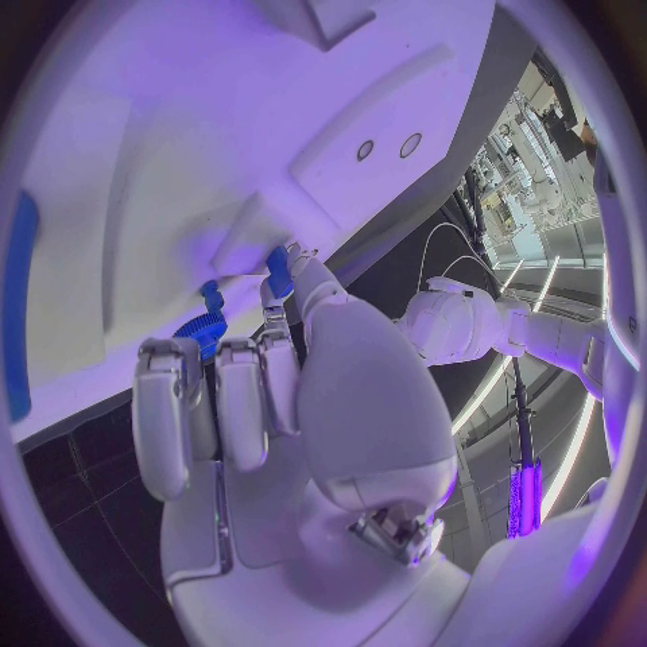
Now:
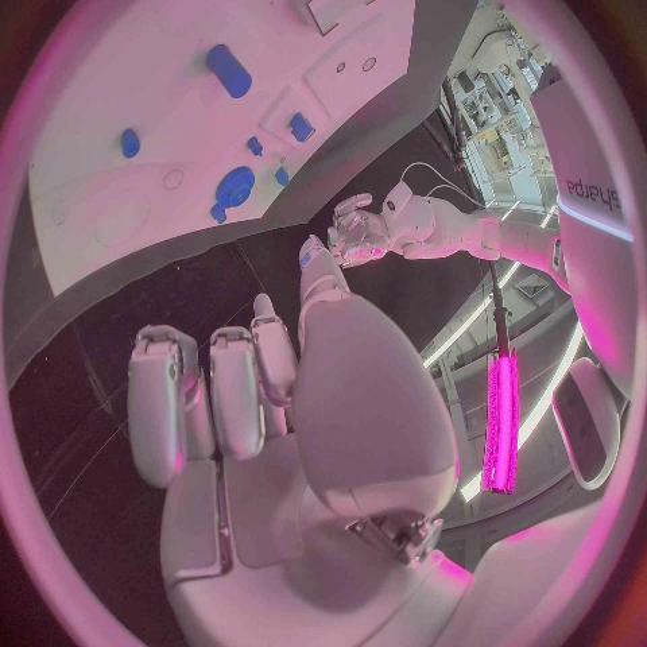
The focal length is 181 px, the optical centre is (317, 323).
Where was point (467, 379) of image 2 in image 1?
[479, 456]
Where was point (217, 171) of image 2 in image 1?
[160, 331]
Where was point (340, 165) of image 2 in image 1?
[350, 267]
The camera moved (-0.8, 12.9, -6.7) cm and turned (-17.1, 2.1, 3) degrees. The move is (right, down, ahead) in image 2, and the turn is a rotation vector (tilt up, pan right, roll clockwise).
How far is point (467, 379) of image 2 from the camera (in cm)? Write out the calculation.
In image 1: (479, 456)
Lens distortion: too large to triangulate
Estimated depth: about 221.7 cm
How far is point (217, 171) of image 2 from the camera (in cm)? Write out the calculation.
In image 1: (160, 331)
Lens distortion: too large to triangulate
Estimated depth: about 17.4 cm
